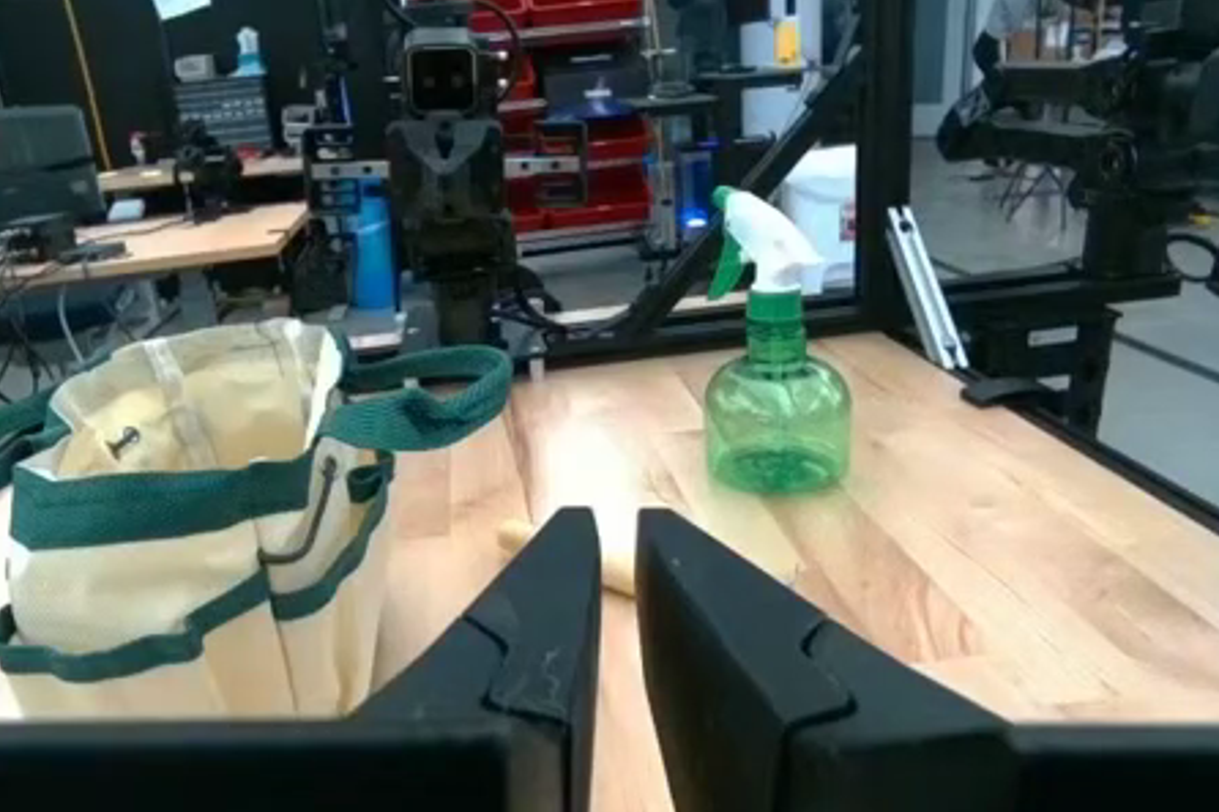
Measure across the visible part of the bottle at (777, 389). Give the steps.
Physical span ≈ 16.1 cm
Endpoints: (777, 211), (777, 493)
Span in pixels = 493 - 211 = 282 px
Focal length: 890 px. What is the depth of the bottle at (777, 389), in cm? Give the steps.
Distance = focal length * physical span / span in pixels = 890 * 16.1 / 282 = 50.8 cm
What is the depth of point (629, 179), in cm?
450.5
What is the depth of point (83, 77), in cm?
430.0
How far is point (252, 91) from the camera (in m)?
4.37
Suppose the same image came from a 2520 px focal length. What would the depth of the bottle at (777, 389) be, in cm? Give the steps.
Distance = focal length * physical span / span in pixels = 2520 * 16.1 / 282 = 143.9 cm
